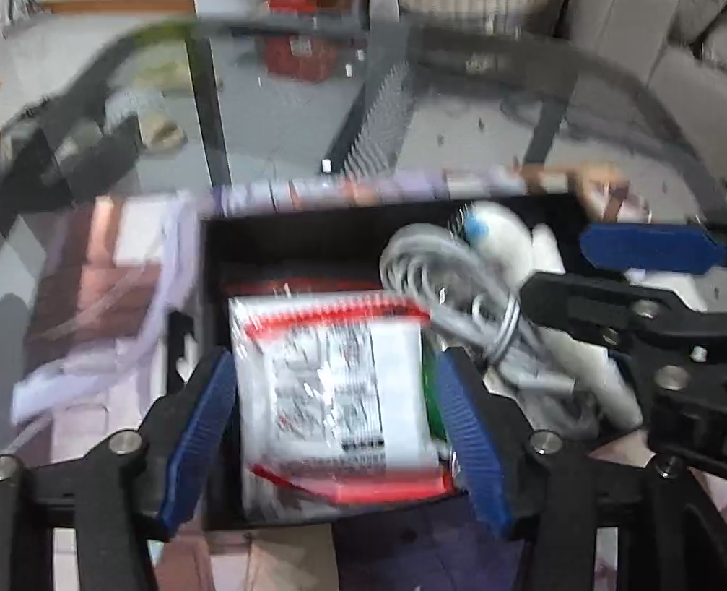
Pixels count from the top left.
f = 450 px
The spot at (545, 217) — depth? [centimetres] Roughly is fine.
20

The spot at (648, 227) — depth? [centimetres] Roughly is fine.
13

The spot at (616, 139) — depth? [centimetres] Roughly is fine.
40

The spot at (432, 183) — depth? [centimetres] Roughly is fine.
29

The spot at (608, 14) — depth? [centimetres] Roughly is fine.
79

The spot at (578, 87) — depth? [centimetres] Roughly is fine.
46

